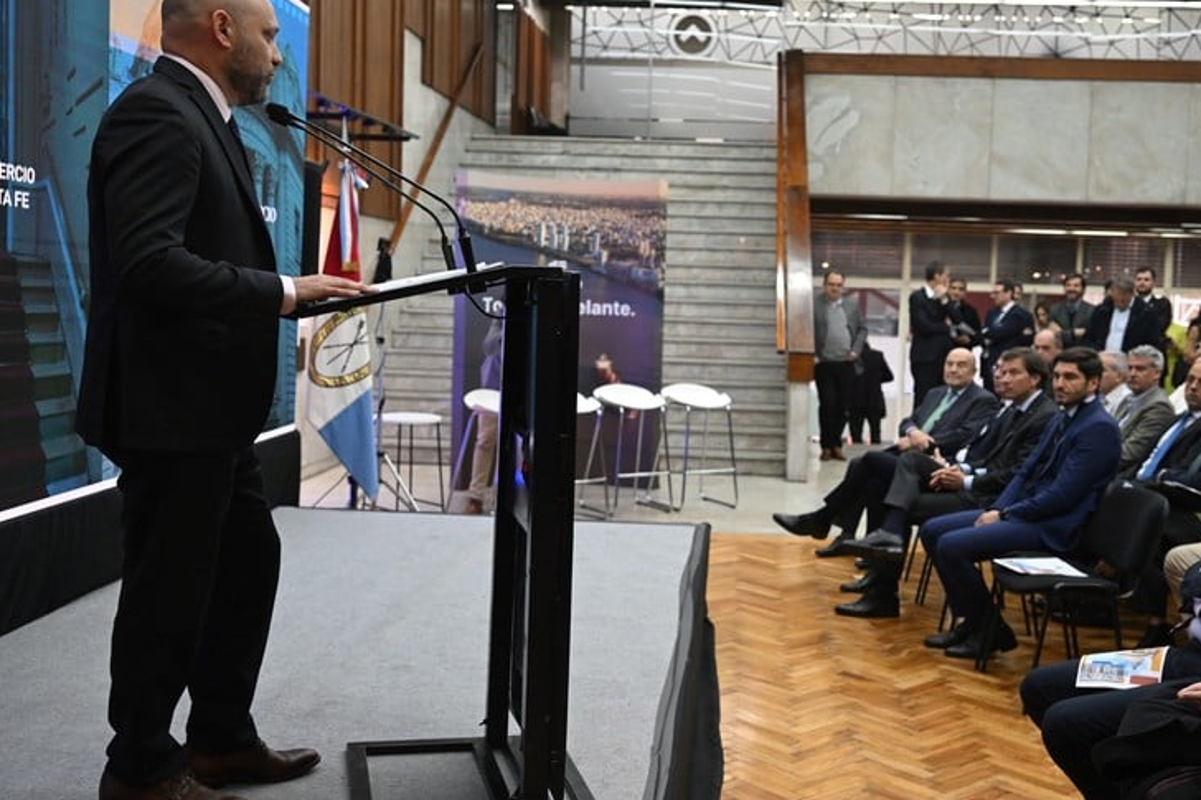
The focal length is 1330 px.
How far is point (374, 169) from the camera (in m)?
2.25
